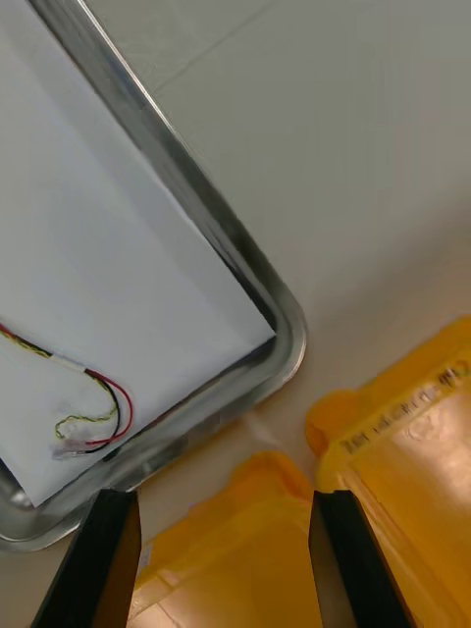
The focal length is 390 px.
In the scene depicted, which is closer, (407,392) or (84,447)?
(407,392)

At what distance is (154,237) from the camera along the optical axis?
0.825 feet

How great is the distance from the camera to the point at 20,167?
245 mm

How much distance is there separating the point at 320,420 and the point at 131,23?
0.911 ft

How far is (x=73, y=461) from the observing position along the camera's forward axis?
272mm

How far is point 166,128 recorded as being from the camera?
0.716ft

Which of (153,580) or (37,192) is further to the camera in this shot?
(37,192)

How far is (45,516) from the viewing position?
0.262m

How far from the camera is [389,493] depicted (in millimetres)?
280

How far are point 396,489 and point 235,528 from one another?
0.453 ft

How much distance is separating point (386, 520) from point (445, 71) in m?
0.309

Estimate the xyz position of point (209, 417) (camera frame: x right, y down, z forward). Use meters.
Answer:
(-0.011, 0.065, 0.244)

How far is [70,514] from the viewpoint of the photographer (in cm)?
25.2

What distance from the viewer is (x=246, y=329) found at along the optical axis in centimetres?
25.8

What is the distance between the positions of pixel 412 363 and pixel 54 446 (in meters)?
0.252

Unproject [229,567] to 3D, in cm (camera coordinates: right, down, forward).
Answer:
(0.1, 18.9, 28.6)

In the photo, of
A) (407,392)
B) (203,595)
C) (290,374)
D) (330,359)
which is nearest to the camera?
(407,392)
